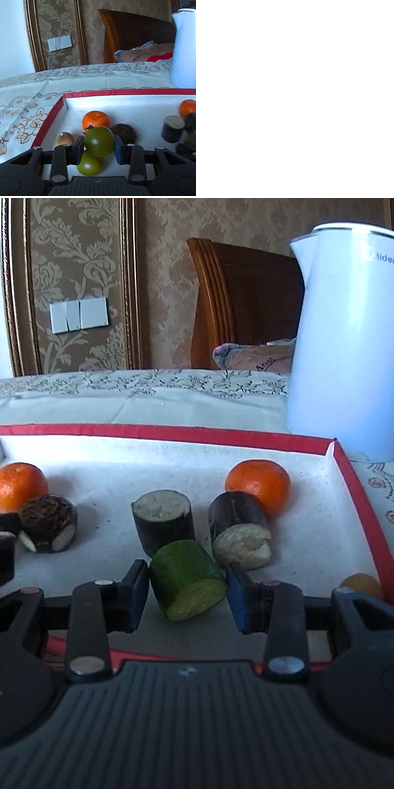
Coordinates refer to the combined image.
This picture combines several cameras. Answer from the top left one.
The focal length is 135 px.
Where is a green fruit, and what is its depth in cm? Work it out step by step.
Pixel: (99, 141)
Endpoints: (97, 126), (100, 157)
Size in pixels = sqrt((100 - 97)^2 + (157 - 126)^2) = 31 px
Physical size ≈ 3.2 cm
Depth = focal length * physical size / size in pixels = 135 * 3.2 / 31 = 13.9 cm
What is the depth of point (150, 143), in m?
0.186
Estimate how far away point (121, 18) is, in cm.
107.9
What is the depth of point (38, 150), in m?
0.089
